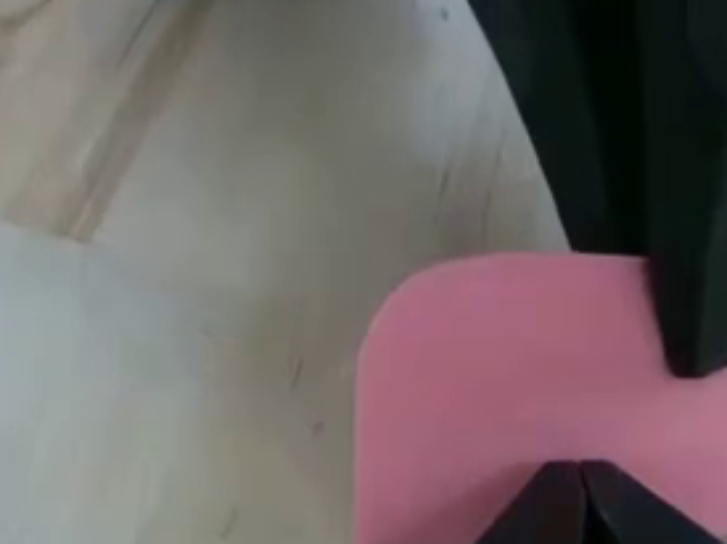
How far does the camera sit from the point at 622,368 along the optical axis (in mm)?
111

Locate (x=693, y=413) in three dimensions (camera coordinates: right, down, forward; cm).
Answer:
(4.5, 1.9, 11.1)

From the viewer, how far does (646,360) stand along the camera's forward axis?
0.365 ft

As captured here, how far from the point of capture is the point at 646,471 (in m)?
0.111

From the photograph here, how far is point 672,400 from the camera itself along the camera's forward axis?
0.364 feet

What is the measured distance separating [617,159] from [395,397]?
1.64 inches

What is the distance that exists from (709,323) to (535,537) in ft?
0.134

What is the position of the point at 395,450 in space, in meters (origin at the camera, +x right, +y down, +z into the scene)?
(0.004, 0.023, 0.111)

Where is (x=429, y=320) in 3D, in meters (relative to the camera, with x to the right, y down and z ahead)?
(0.009, 0.007, 0.114)

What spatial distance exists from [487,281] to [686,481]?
0.039 meters

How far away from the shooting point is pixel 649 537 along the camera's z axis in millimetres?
76

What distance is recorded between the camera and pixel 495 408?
0.111 m

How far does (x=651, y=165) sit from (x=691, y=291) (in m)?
0.016

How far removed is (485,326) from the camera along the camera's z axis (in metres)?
0.113

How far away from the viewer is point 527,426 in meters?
0.111

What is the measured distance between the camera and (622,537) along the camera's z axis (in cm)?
7.6
